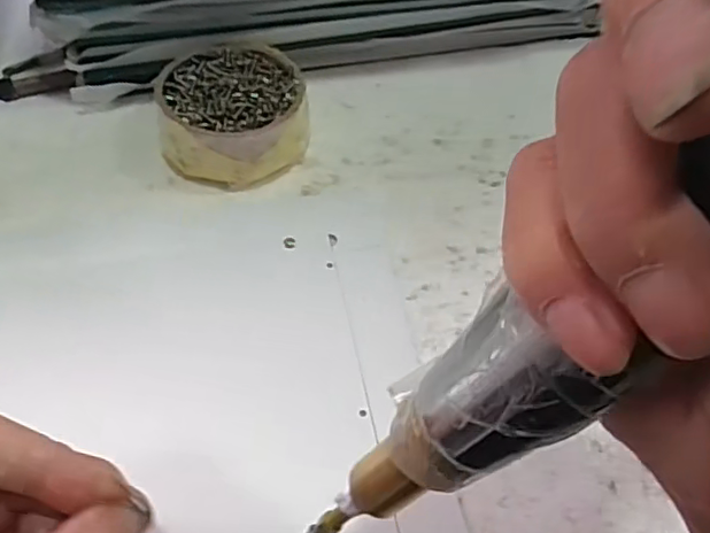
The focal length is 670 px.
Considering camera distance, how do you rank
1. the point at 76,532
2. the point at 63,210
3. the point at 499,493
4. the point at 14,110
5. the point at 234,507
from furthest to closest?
the point at 14,110 → the point at 63,210 → the point at 499,493 → the point at 234,507 → the point at 76,532

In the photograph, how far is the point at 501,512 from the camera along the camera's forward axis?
0.953 ft

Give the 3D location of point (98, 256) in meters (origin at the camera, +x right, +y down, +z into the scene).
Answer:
(-0.133, -0.005, 0.346)

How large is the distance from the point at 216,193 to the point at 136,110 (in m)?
0.09

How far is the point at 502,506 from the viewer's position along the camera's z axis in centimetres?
29.3

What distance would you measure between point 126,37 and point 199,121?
0.08 metres

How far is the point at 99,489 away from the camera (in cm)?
21.0

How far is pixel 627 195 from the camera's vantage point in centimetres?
10.1

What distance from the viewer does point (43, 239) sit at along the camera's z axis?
351 millimetres

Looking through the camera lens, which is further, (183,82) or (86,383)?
(183,82)

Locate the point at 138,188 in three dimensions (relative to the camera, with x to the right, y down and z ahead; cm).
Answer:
(-12.4, -4.4, 38.2)

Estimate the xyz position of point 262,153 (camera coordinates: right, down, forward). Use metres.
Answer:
(-0.051, -0.062, 0.367)

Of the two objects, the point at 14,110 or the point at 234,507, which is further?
the point at 14,110

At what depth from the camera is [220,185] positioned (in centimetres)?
38.9

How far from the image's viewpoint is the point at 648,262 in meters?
0.10

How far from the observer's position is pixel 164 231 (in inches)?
14.21

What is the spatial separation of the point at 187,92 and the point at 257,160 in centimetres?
5.9

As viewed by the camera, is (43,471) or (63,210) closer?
(43,471)

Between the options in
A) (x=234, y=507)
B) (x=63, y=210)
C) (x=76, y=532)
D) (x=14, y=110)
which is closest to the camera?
(x=76, y=532)

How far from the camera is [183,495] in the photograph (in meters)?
0.27

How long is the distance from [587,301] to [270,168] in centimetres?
28.9

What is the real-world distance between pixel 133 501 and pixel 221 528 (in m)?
0.06
